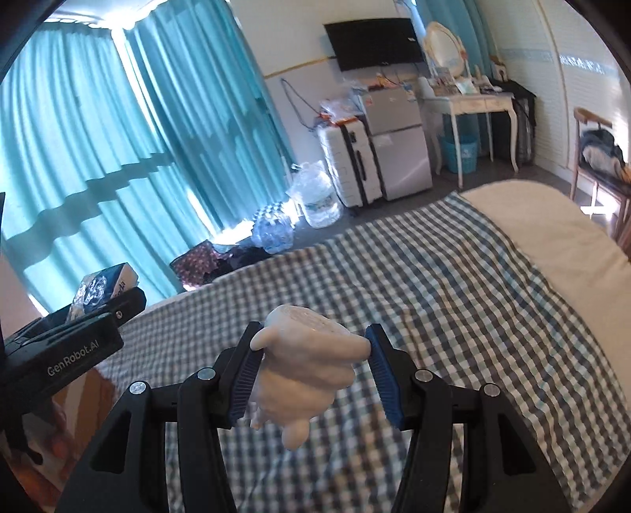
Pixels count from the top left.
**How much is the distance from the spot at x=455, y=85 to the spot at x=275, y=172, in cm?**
Around 158.9 cm, point to point.

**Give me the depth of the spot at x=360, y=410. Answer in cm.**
20.8 cm, roughly.

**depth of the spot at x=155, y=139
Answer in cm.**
It's roughly 138.3 cm from the lens.

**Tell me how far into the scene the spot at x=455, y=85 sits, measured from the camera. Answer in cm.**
118.3 cm or so.

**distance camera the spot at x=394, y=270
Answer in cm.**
I'd say 32.8 cm.

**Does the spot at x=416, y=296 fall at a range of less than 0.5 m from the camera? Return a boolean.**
true

